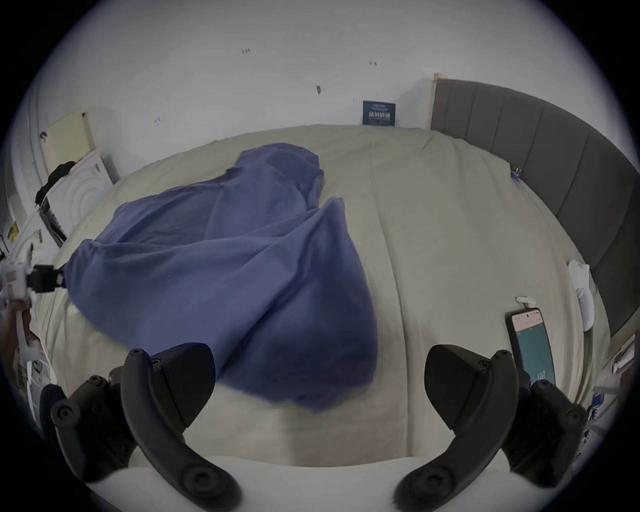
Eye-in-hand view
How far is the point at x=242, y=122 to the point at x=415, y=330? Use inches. 44.0 inches.
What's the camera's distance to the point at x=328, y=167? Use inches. 13.3 inches.
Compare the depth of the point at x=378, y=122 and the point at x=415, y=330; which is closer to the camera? The point at x=415, y=330.
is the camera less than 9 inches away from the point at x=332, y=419 Yes.
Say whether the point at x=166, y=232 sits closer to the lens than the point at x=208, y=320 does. No.
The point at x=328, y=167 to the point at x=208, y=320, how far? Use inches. 12.7 inches.
